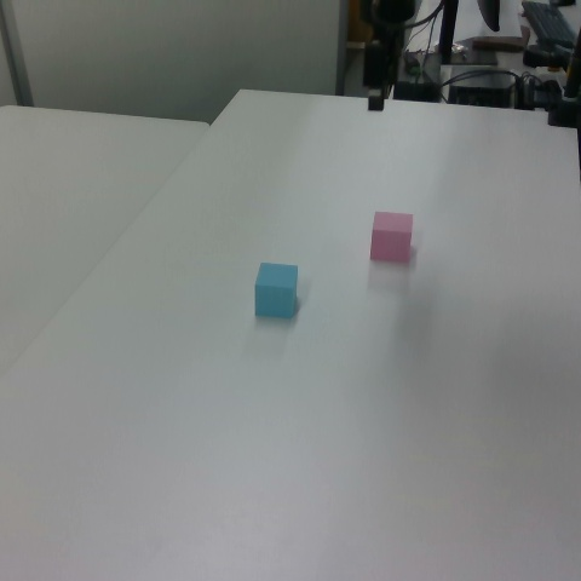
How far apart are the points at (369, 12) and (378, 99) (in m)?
0.116
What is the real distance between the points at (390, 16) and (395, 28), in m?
0.053
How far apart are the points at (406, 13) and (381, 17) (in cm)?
3.2
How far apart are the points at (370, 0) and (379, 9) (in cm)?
1.6
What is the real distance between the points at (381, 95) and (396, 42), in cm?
7.0
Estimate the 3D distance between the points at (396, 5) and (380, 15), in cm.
2.3
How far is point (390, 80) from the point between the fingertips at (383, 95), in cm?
4.4
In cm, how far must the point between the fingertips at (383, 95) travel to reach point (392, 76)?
4.5
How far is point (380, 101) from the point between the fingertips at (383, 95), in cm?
5.3
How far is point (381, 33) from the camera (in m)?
0.989
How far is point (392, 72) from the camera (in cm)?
109.8
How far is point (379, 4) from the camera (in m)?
0.968
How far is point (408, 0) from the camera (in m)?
0.967
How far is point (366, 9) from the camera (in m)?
0.984
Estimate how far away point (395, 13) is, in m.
0.971
